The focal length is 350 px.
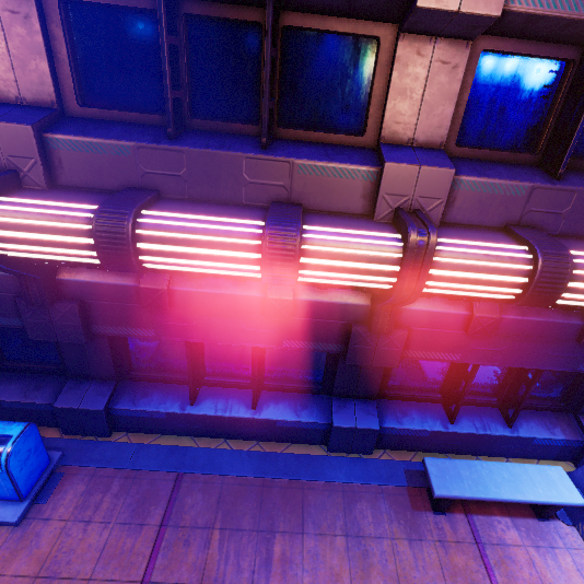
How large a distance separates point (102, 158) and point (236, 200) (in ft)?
5.57

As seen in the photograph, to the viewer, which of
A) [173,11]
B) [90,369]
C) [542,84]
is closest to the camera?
[173,11]

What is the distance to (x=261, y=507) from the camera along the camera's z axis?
19.6 feet

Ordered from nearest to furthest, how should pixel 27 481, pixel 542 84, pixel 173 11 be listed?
pixel 173 11 → pixel 542 84 → pixel 27 481

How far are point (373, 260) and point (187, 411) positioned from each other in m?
4.69

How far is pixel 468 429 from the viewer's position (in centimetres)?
674

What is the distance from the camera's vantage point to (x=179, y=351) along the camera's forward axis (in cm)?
685

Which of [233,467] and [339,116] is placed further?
[233,467]

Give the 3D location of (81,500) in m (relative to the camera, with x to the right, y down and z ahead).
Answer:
(-3.35, 3.32, 5.91)

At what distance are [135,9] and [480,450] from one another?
29.6ft

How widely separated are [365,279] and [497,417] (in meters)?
5.00

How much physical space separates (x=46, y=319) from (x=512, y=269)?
6.52 meters

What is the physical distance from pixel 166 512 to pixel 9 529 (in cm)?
220

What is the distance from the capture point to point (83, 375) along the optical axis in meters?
6.84

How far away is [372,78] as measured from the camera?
14.1ft

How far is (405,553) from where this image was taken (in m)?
5.51

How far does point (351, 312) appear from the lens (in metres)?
5.36

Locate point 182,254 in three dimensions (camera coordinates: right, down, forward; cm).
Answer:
(-125, -44, 406)

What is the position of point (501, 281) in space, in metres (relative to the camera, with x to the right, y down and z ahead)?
(2.50, -0.13, 4.07)

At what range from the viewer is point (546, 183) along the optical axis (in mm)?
4281

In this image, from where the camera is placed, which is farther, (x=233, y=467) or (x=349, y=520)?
(x=233, y=467)

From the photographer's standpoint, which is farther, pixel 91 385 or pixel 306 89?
pixel 91 385

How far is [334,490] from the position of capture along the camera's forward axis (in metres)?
6.28
